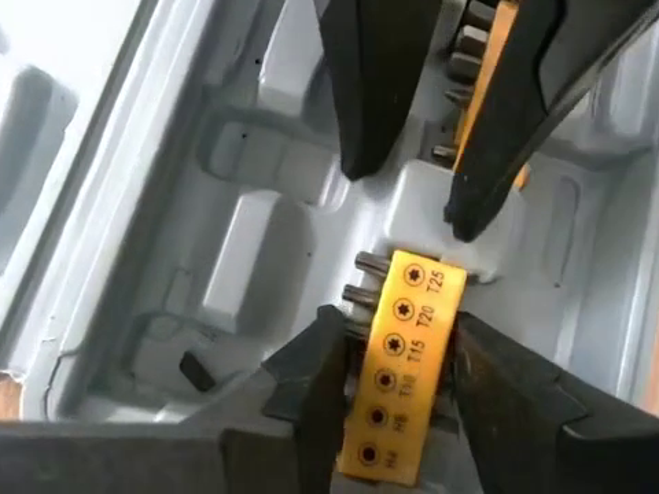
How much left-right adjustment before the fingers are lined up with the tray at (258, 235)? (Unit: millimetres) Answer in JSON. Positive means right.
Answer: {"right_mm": -35}
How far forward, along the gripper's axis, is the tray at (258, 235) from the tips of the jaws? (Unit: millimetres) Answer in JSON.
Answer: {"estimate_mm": 12}
